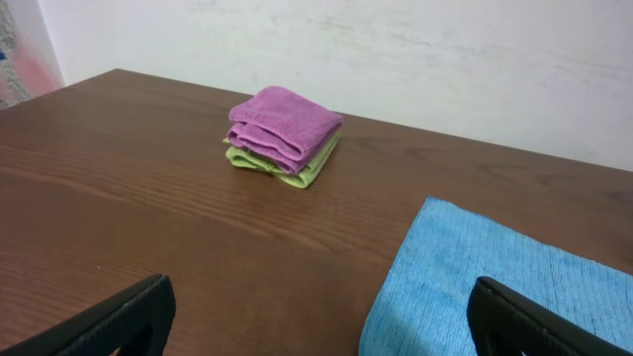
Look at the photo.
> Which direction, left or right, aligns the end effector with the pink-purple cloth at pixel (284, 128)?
left
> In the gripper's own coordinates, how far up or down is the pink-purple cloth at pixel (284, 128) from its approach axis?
down by 42 mm
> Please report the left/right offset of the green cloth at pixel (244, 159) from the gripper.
left by 96 mm
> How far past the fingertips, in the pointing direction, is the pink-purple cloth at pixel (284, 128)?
298 mm
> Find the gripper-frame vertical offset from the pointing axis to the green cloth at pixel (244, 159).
down by 89 mm
